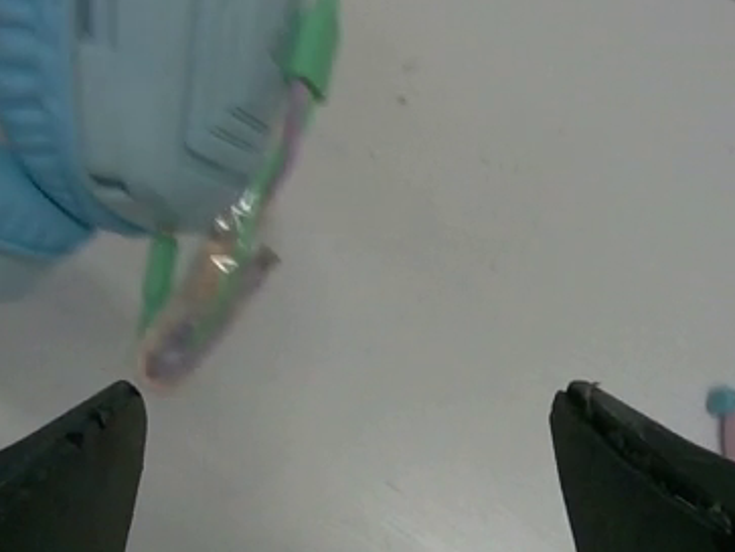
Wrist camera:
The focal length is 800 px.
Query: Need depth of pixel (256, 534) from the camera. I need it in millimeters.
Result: Maybe 434 mm.
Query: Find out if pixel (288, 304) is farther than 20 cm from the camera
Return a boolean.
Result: True
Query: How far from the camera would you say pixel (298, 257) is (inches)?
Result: Maybe 19.4 in.
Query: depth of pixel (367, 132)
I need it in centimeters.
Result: Approximately 52.3 cm.
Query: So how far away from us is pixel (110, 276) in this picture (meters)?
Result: Maybe 0.486 m.
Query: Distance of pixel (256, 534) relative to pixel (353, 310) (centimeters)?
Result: 14.0 cm or so.
